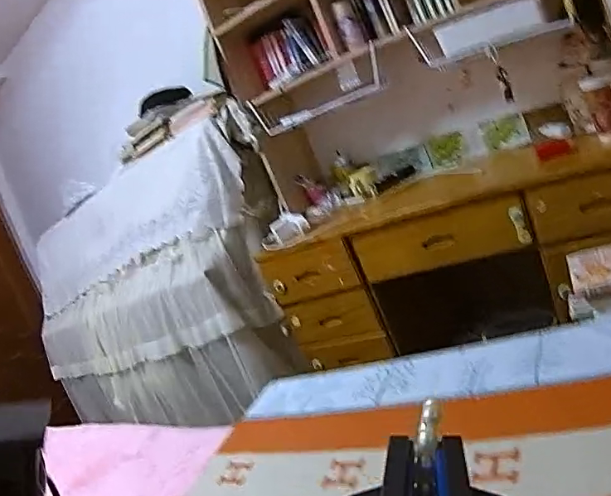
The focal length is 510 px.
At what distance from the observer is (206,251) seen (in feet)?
5.415

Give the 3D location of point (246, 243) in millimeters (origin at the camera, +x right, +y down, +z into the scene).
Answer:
(-199, -19, 1705)

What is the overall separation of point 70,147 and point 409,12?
1980 millimetres

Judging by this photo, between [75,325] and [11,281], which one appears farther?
[11,281]

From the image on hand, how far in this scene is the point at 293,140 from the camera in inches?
73.15

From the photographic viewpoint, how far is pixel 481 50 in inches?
49.07

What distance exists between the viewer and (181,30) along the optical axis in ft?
6.581

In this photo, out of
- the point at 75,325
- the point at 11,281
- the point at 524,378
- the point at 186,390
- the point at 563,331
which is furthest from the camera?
the point at 11,281

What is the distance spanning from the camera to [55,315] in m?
2.380

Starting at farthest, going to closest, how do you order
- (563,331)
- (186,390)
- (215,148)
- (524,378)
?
(186,390)
(215,148)
(563,331)
(524,378)

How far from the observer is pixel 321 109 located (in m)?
1.567

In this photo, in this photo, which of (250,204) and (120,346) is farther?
(120,346)

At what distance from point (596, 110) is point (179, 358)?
1576mm

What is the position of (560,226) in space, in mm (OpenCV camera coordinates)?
(589, -63, 1083)

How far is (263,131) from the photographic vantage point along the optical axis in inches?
65.55

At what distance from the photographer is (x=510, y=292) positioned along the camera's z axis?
1.456m

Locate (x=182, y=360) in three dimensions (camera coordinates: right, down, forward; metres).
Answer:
(-0.460, 0.394, 1.796)

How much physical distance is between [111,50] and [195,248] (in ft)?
4.210

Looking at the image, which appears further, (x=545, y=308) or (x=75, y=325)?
(x=75, y=325)

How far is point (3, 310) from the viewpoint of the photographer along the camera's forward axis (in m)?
3.075

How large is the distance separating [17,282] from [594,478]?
12.097 ft

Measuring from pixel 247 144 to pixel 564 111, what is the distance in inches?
41.19

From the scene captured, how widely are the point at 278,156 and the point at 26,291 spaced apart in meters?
2.476
